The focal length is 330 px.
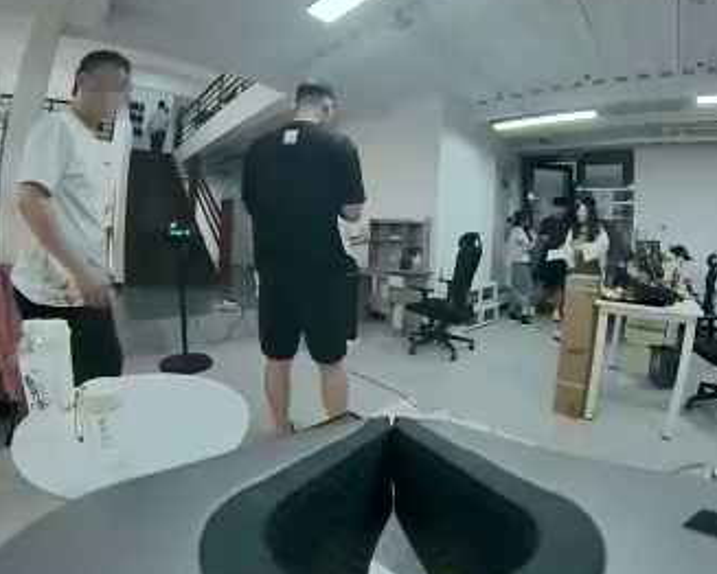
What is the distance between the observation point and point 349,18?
2.227 m

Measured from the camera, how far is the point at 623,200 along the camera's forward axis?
12.488ft

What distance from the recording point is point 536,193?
467.2cm

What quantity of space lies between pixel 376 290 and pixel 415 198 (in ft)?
3.980

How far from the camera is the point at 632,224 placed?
148.91 inches

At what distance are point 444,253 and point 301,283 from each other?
2624 mm

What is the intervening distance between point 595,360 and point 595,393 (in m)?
0.225

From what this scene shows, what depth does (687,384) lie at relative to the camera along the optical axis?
1.932m

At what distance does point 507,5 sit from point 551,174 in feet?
10.803

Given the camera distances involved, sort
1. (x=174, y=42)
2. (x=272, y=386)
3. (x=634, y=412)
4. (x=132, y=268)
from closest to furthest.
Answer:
(x=272, y=386)
(x=634, y=412)
(x=174, y=42)
(x=132, y=268)

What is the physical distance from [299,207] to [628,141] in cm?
470.1

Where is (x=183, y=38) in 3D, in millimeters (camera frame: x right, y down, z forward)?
(-1616, -2161, 2321)

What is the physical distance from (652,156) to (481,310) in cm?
338.9

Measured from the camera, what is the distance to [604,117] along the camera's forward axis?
10.247 feet

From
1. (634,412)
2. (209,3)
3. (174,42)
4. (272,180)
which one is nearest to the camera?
(272,180)

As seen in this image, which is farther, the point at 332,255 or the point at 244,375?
the point at 244,375

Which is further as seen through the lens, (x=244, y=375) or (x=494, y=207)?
(x=494, y=207)

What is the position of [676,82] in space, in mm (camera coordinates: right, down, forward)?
(3139, -1986, 2059)

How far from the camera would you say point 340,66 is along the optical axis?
2.692 meters

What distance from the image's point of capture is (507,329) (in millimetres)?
3754

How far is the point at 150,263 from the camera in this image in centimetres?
396.5

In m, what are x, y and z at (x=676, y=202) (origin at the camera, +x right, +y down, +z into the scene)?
(4.380, -1.083, 3.319)

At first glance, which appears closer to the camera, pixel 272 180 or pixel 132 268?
pixel 272 180
